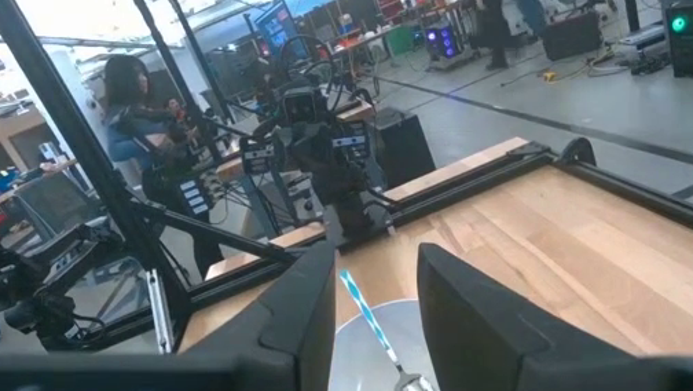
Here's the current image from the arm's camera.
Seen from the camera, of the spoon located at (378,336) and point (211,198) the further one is point (211,198).
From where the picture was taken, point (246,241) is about 0.8 metres away.
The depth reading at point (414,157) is 2.9 metres.
